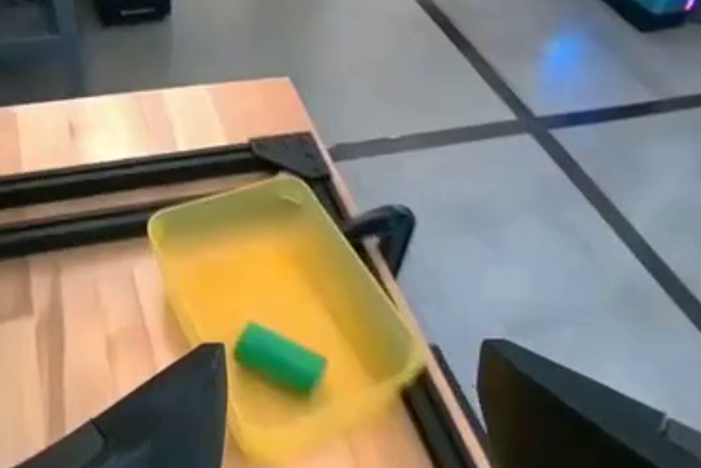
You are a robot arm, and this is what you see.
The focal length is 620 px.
Operator: With 300 mm more along my pointing direction, would I still be short of the yellow tray at (256, 256)?
Robot: yep
Operator: gripper to the yellow tray at (256, 256): go left or go right?
Robot: left
